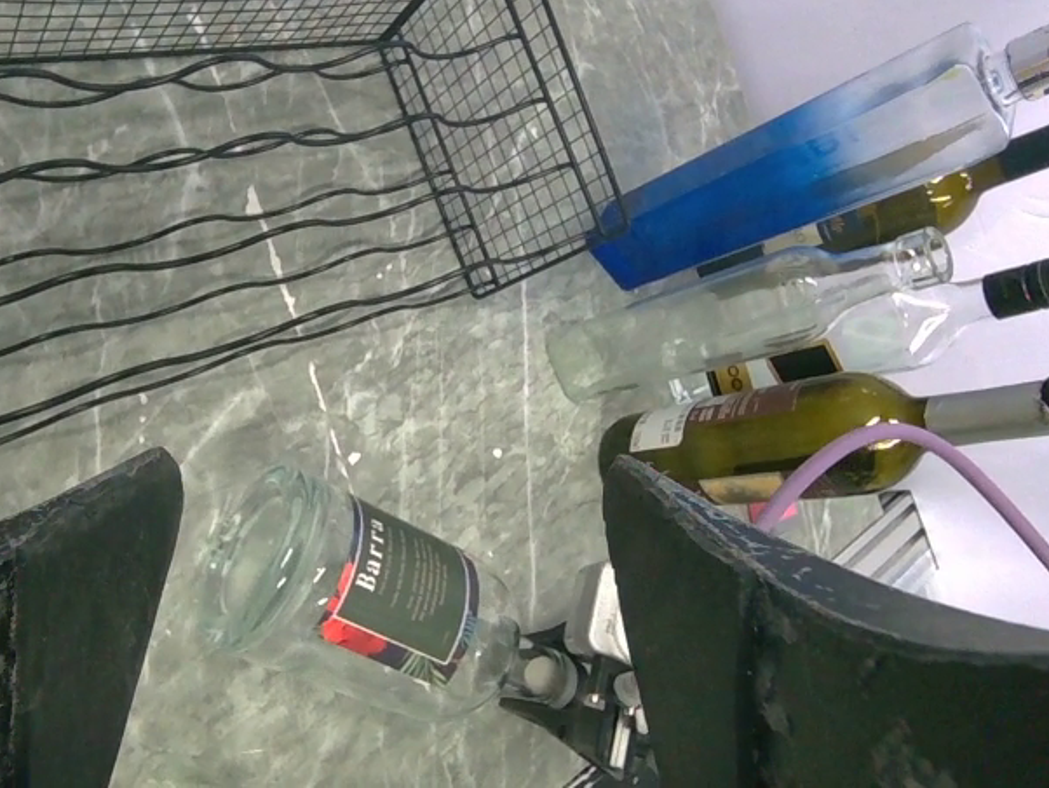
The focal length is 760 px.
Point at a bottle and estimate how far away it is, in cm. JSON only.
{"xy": [912, 121], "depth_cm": 42.2}
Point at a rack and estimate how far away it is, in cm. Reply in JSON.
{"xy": [54, 150], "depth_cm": 39.7}
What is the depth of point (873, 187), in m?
0.458
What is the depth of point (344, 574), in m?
0.335
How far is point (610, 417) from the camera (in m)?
0.592
